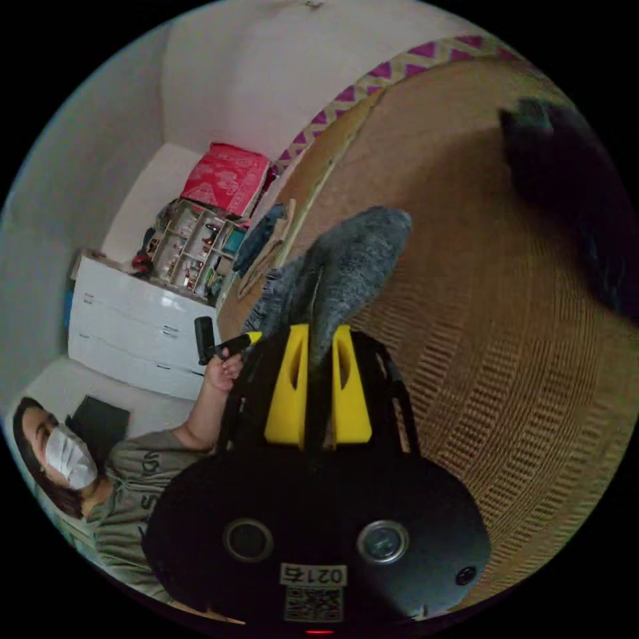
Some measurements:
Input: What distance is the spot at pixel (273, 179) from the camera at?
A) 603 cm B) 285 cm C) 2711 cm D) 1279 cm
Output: B
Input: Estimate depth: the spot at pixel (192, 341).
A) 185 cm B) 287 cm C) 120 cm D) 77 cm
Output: B
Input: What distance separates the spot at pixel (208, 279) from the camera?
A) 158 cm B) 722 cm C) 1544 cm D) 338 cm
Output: D
